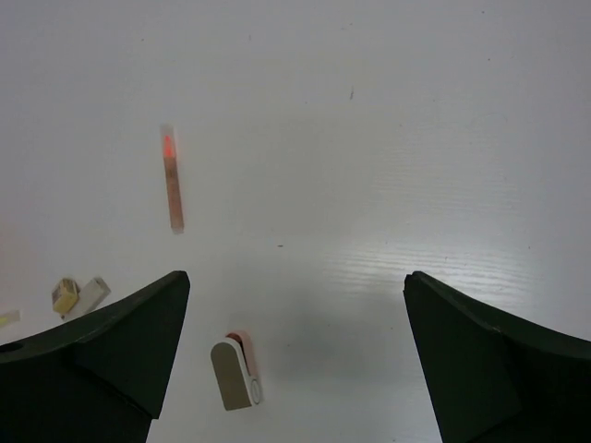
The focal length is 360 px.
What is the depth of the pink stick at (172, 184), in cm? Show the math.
Actual size ~ 12.2 cm
Endpoints: (166, 124), (178, 233)
Size in pixels = sqrt((178 - 166)**2 + (233 - 124)**2) = 110 px
Distance = focal length * actual size / size in pixels = 360 * 12.2 / 110 = 39.9 cm
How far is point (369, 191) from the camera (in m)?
0.34
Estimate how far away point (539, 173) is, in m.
0.31
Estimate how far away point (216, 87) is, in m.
0.39
